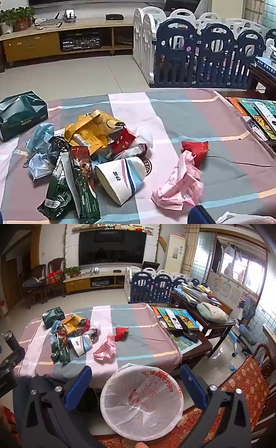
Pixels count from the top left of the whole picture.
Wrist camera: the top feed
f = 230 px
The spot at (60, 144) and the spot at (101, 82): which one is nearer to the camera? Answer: The spot at (60, 144).
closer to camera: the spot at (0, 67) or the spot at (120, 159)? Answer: The spot at (120, 159).
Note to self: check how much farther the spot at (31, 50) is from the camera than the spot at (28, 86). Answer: 31 centimetres.
